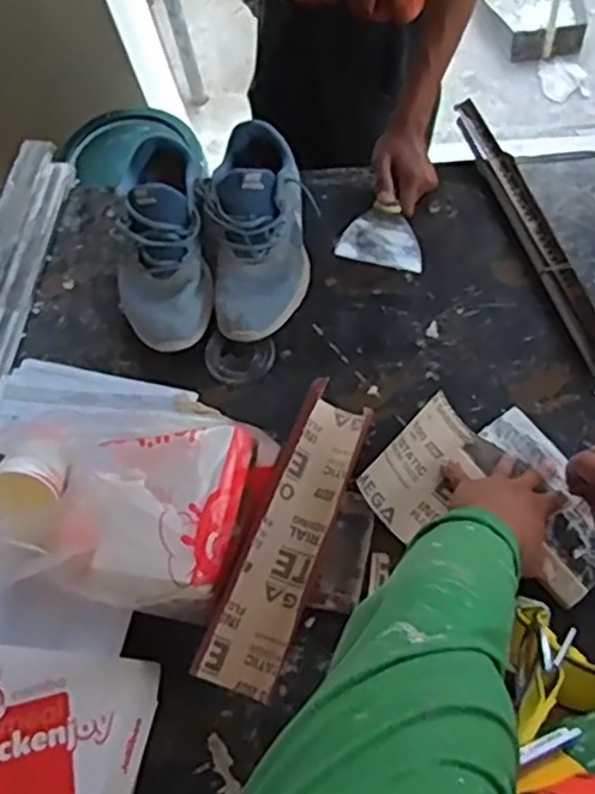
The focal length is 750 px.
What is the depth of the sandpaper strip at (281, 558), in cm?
75.9
